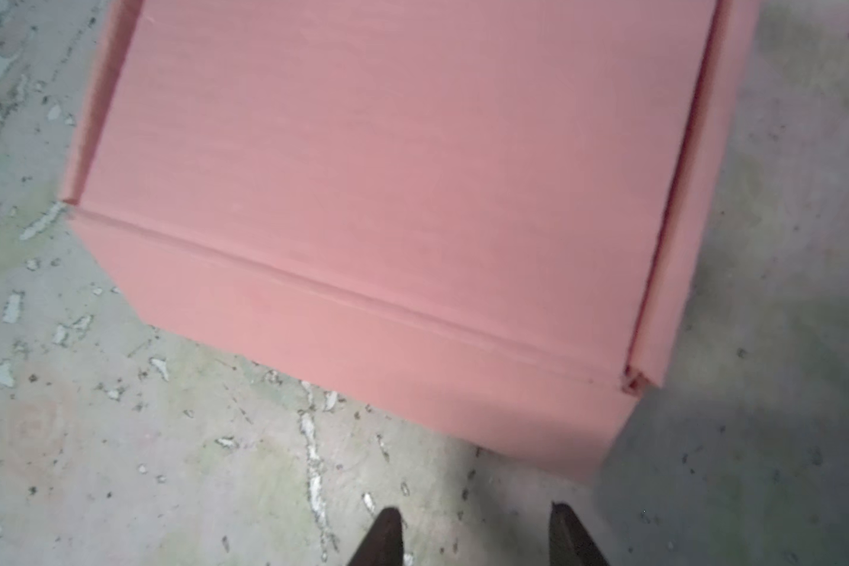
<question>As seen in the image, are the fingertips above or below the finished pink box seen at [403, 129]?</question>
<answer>The fingertips appear below the finished pink box seen at [403, 129] in the image.</answer>
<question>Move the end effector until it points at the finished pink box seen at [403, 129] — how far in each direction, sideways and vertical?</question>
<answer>The planar move that aligns the end effector with the finished pink box seen at [403, 129] is 0.013 m left and 0.079 m up.</answer>
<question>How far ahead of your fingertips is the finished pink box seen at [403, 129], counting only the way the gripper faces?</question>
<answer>Measured along the approach axis, the fingertips are short of the finished pink box seen at [403, 129] by 0.032 m.</answer>
